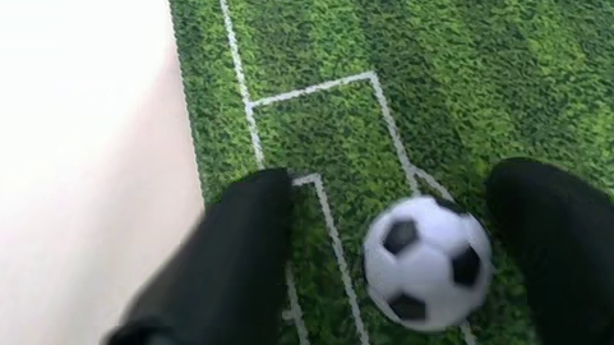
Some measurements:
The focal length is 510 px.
Question: Does the soccer ball measure wider than 1 cm across?
Answer: yes

Question: In this picture, how far from the camera is the soccer ball?
Answer: 8.8 cm

